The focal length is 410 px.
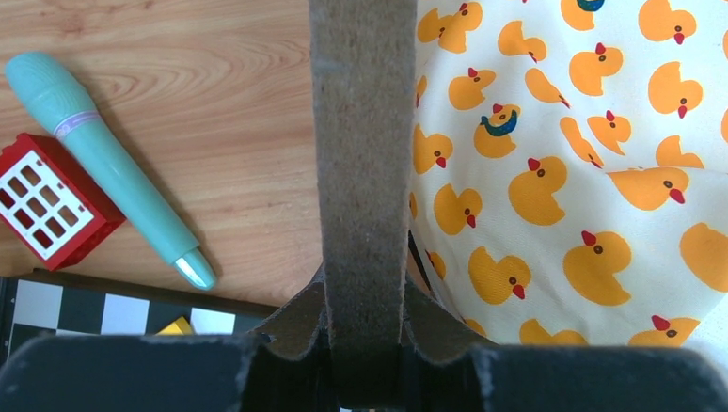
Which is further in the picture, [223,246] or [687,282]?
[223,246]

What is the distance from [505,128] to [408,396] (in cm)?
17.1

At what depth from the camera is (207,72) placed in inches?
14.24

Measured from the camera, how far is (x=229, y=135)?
0.36m

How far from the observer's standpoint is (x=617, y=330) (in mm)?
179

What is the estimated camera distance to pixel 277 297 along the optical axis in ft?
1.22

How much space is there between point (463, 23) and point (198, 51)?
0.25 metres

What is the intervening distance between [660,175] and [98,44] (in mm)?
436

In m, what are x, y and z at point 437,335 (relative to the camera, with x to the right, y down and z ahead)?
(0.014, 0.024, 0.076)

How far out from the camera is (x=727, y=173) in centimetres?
21.1

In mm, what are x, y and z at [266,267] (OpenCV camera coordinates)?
(-88, 56, 370)

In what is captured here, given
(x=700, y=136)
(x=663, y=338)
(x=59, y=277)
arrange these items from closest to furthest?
(x=663, y=338) → (x=700, y=136) → (x=59, y=277)

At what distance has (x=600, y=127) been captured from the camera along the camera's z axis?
0.22 m

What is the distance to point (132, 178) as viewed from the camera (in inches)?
13.29

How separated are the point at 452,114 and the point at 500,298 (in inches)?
3.75

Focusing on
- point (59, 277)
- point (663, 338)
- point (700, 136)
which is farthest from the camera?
point (59, 277)

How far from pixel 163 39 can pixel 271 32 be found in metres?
0.10

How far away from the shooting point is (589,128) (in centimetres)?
21.6

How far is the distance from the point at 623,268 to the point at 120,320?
35.8cm

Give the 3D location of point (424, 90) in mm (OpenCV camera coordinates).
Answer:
(32, -60, 212)

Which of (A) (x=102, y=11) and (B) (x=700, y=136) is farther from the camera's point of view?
(A) (x=102, y=11)

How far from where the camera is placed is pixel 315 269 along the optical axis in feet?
1.22
